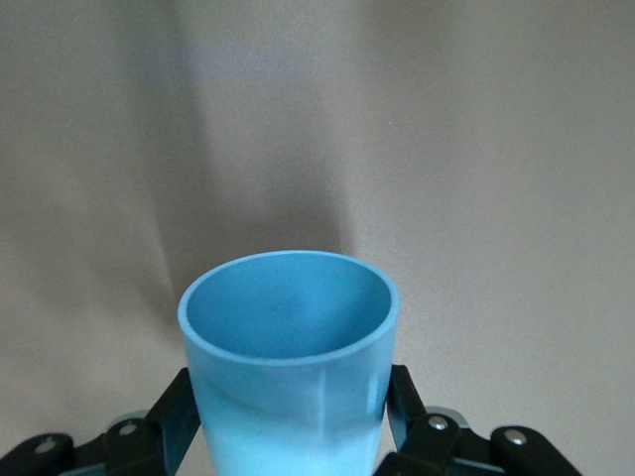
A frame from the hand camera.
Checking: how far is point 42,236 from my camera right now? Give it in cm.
16.3 cm from the camera.
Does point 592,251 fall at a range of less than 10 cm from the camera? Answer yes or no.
No
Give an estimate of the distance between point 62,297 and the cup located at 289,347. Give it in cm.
The distance is about 10.4 cm.
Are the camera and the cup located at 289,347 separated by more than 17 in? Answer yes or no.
No
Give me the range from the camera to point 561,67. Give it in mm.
Close to 188 mm.
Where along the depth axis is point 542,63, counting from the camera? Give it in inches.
Close to 7.3 in.
